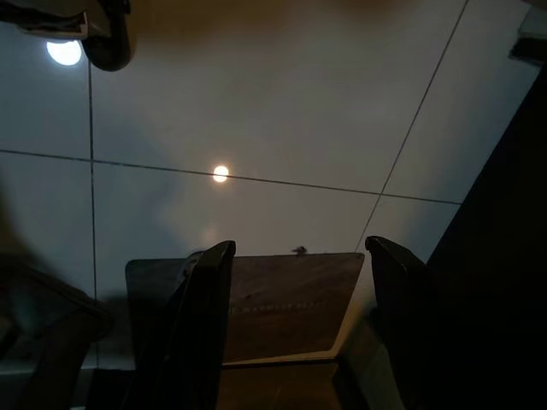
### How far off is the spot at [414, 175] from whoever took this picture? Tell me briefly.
Estimated at 29.9 inches.

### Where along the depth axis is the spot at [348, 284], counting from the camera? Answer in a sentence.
Its depth is about 35.0 inches.

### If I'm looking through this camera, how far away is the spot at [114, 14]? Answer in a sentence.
It's 17.6 inches away.

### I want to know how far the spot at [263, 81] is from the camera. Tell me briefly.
22.8 inches or so.

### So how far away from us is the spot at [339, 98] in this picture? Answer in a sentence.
I'd estimate 24.7 inches.

